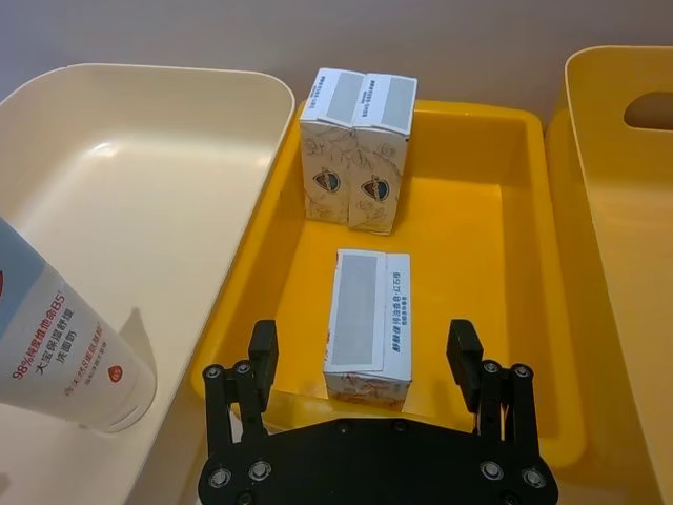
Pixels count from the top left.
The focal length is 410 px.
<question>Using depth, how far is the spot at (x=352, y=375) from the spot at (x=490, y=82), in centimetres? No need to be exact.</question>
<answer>25 centimetres</answer>
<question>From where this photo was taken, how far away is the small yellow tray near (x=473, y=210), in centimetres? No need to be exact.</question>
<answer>34 centimetres</answer>
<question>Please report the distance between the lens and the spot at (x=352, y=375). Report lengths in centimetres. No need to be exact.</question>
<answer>16 centimetres</answer>
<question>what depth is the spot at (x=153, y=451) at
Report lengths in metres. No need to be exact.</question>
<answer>0.17 metres</answer>
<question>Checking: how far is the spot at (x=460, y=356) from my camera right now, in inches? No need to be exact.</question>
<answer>6 inches</answer>
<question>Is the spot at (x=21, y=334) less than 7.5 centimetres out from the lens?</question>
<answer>nope</answer>
